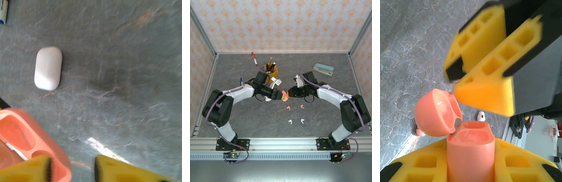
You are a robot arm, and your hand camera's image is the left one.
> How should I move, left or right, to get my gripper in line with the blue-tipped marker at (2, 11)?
left
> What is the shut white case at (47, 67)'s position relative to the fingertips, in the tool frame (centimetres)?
left 3.3, up 1.5 and forward 14.8
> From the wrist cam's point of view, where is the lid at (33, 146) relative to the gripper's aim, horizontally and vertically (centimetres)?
left 2.4 and up 0.4
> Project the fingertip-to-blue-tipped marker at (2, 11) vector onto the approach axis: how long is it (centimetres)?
30.4
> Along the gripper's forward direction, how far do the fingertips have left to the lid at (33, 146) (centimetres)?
0.8
